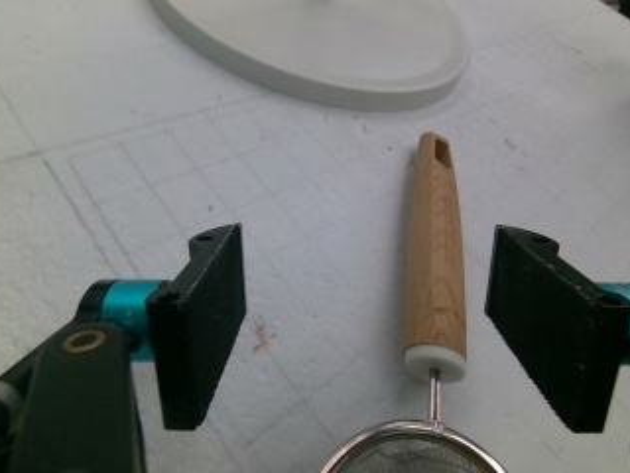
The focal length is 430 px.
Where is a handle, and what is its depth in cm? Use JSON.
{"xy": [436, 300], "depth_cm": 14.0}
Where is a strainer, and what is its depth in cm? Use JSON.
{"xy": [404, 446], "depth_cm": 12.1}
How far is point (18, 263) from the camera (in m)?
0.128
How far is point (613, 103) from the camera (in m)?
0.330
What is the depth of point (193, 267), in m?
0.081
